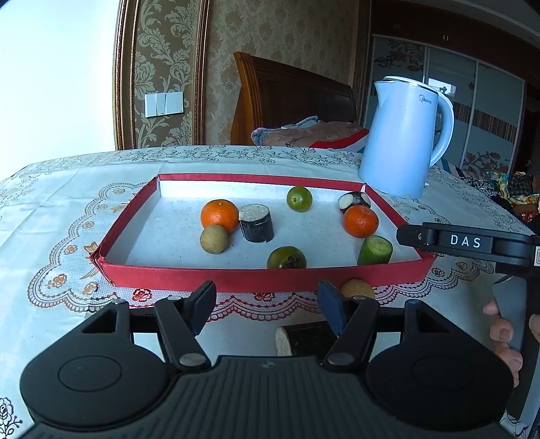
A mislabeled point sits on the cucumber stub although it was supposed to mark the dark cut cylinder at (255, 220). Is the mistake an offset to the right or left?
Right
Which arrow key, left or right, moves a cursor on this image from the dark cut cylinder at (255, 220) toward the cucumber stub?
Right
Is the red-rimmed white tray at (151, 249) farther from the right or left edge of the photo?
Right
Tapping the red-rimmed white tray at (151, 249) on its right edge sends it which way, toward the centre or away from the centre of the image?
Away from the centre
